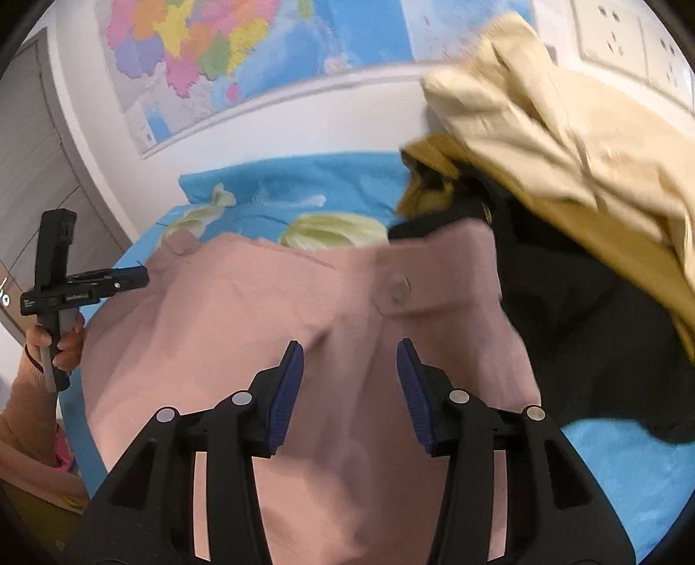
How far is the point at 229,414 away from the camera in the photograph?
0.211ft

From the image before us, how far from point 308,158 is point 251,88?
0.125m

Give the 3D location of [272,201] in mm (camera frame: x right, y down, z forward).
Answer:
(-106, -118, 351)

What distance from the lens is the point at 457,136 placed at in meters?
0.151

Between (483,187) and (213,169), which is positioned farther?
(213,169)

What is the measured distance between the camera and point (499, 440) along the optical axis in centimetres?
5.7

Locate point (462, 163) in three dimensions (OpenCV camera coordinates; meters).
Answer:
(0.077, -0.081, 0.152)

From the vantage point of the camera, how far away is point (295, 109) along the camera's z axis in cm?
25.4

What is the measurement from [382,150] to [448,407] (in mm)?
256

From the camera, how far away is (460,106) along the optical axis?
136 mm

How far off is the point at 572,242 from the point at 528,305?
0.145 ft

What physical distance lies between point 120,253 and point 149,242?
3.369 feet

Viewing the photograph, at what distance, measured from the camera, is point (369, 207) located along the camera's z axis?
0.283 meters

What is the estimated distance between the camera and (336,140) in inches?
10.47

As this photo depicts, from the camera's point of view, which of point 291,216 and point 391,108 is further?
point 291,216

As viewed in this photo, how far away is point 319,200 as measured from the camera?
0.313 m

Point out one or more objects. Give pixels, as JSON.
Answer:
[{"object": "metal button", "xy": [399, 285]}]

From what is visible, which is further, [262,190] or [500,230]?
[262,190]
